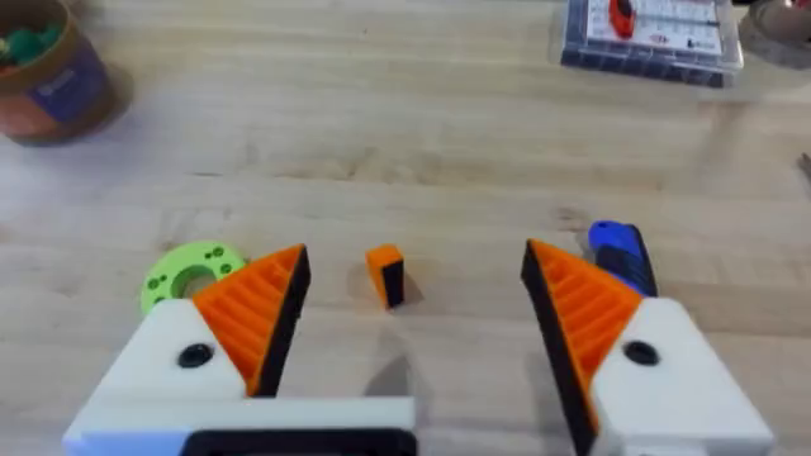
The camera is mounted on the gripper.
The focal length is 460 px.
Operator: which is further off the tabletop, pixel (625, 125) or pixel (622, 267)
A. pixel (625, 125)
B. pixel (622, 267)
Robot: B.
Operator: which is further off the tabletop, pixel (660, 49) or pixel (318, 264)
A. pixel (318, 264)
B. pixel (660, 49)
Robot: B.
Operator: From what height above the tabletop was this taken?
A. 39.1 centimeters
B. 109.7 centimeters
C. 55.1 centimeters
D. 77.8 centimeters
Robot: A.
